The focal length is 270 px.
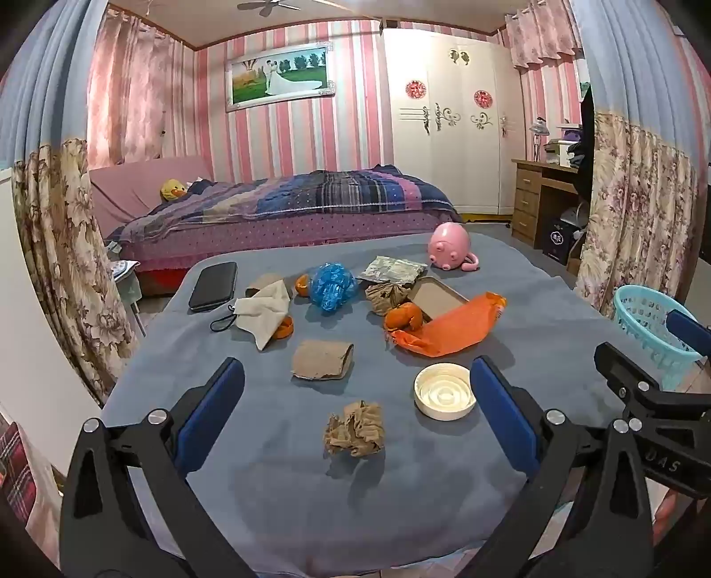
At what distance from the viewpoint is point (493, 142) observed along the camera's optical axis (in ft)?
7.863

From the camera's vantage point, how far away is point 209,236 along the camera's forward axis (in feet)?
4.336

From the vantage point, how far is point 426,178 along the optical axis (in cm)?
257.1

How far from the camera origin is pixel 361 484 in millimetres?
165

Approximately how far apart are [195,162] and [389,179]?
249.1 centimetres

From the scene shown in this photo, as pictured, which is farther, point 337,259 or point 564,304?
point 337,259

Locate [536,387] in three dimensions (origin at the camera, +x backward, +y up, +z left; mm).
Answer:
(-223, -108, -186)

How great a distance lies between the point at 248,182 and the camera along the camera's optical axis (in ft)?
9.470

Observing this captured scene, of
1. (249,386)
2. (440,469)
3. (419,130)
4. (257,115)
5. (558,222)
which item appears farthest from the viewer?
(257,115)

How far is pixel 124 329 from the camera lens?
0.669 meters

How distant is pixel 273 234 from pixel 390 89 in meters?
1.982

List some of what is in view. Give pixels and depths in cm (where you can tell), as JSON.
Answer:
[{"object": "blue plastic bag", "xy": [333, 287], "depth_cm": 37.4}, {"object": "white lid", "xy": [443, 390], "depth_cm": 23.7}, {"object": "light-blue basket", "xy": [653, 329]}, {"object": "foil packet", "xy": [393, 270], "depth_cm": 44.0}, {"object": "cardboard tray", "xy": [438, 296], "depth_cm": 40.0}, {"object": "pink toy pig", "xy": [450, 246], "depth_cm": 46.0}]

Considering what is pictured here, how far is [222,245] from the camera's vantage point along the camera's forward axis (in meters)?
1.345

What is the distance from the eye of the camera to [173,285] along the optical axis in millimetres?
1451

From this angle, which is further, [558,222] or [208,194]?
[208,194]

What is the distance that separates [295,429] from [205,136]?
368.2cm

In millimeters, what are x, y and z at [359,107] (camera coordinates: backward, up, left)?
(-2750, 2050, -52)

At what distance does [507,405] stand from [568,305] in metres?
0.393
